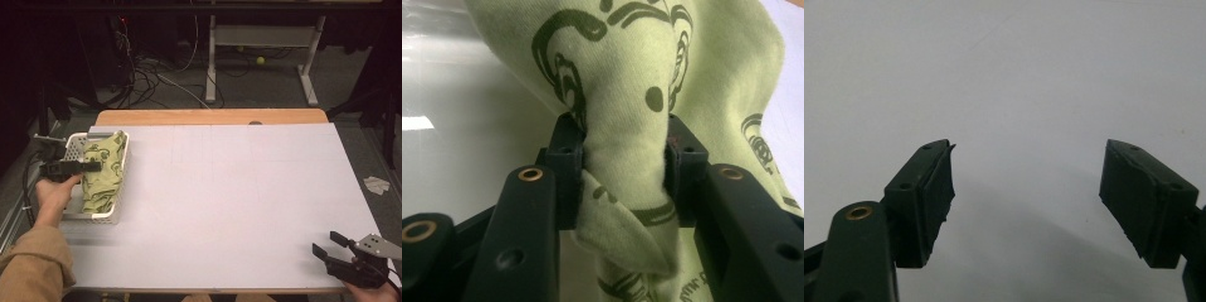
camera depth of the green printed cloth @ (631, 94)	3 in.
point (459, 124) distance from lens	6 in.
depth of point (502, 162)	6 in.
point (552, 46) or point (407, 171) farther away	Point (407, 171).
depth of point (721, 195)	3 in.
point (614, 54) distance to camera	3 in.
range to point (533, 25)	3 in.
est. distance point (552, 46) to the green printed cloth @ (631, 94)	1 in.
